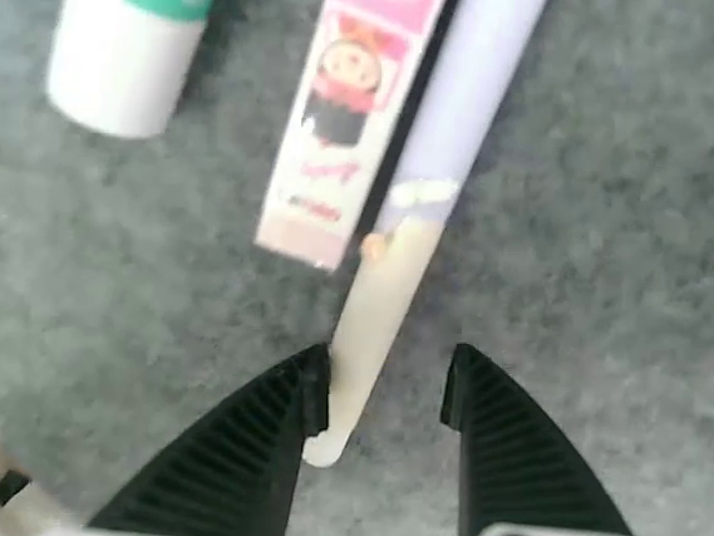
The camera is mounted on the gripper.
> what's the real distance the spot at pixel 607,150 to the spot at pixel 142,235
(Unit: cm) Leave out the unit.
9.6
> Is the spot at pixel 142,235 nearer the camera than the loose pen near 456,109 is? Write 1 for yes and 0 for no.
0
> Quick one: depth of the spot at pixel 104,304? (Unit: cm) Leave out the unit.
13.6
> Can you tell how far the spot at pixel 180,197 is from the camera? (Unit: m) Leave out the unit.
0.119
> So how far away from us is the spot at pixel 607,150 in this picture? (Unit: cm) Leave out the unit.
10.1
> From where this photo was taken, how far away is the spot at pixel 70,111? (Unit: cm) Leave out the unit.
9.5
